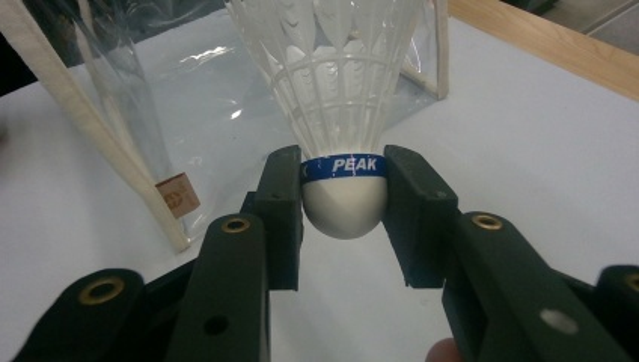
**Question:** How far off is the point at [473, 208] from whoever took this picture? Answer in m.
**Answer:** 0.220 m

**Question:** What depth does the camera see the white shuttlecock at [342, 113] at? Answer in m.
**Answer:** 0.097 m

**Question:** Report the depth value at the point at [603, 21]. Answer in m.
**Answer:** 1.420 m

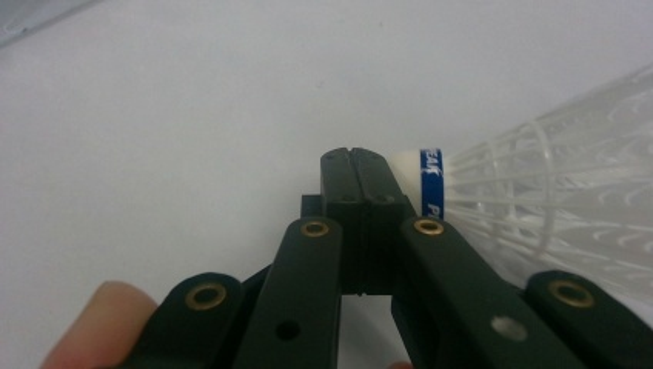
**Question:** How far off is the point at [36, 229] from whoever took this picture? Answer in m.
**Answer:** 0.113 m

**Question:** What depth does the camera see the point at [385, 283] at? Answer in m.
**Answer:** 0.084 m

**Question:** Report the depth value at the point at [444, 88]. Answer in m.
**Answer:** 0.143 m

